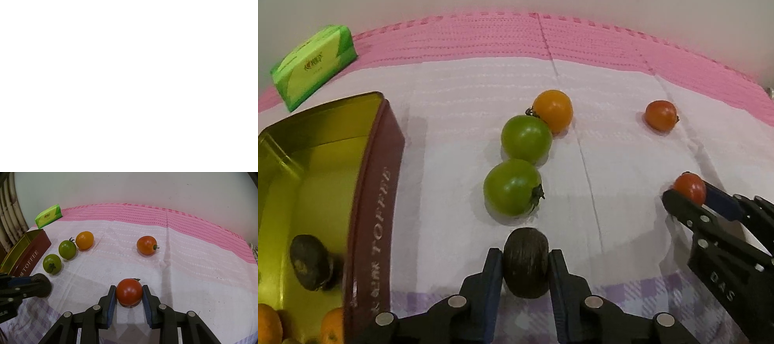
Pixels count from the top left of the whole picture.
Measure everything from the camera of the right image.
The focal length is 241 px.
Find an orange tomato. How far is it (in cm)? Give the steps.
Position in the image: (553, 110)
Edge pixels: (541, 93), (569, 126)
Apparent span = √((569 - 541)² + (126 - 93)²) = 43 px
Real span ≈ 3.4 cm
Depth = focal length · real span / apparent span = 241 · 3.4 / 43 = 19.1 cm
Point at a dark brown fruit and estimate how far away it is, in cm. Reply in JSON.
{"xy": [525, 267], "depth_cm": 11.2}
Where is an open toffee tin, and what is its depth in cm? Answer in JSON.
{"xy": [376, 201], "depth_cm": 12.8}
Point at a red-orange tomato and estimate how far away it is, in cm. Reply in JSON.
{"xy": [661, 114], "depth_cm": 19.6}
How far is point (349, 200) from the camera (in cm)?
15.3
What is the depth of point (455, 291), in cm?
13.3
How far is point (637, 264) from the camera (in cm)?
14.8
